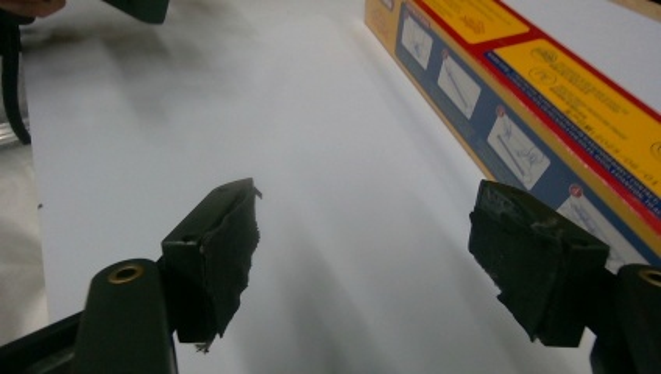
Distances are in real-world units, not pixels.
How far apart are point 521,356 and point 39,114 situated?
1.028ft

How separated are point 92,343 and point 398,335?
12.3 cm

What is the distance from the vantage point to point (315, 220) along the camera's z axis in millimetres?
181

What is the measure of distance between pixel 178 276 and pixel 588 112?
0.584 feet

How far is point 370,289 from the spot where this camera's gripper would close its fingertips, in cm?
6.2

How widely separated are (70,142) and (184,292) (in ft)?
0.659

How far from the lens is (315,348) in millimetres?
143

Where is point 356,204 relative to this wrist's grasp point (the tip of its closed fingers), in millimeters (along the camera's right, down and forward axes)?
(6, 1, 74)

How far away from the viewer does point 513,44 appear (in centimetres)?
18.4

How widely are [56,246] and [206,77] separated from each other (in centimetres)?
14.8

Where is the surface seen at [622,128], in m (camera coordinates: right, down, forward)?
(0.128, -0.026, 0.146)

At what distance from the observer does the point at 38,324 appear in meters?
0.149

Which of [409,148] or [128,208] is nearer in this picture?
[128,208]

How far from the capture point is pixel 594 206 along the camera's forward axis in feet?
0.447

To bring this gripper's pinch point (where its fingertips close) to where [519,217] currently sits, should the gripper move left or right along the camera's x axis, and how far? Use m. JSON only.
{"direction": "right", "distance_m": 0.037}

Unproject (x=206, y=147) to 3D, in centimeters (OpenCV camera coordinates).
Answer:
(-7.7, -2.5, 21.1)

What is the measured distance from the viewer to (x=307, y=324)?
5.86 inches

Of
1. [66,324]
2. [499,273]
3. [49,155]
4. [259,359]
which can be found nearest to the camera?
[66,324]

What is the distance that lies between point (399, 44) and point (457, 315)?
0.192 m

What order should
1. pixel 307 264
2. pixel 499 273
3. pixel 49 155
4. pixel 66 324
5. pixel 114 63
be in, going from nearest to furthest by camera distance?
pixel 66 324, pixel 499 273, pixel 307 264, pixel 49 155, pixel 114 63

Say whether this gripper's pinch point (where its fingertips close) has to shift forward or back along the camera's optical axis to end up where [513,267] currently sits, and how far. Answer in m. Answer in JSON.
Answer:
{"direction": "back", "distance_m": 0.029}

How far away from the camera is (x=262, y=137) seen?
217mm

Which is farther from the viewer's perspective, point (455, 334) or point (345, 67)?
point (345, 67)

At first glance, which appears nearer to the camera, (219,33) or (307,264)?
(307,264)

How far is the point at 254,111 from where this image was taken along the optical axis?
9.11 inches

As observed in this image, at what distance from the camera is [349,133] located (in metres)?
0.220

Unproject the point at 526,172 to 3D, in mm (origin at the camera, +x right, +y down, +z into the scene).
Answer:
(98, -8, 167)
